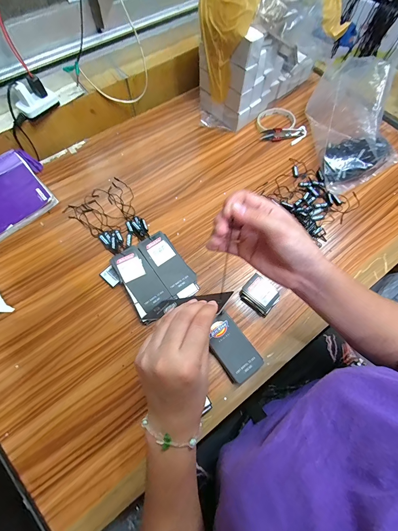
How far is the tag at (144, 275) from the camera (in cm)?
42.4
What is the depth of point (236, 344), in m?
0.381
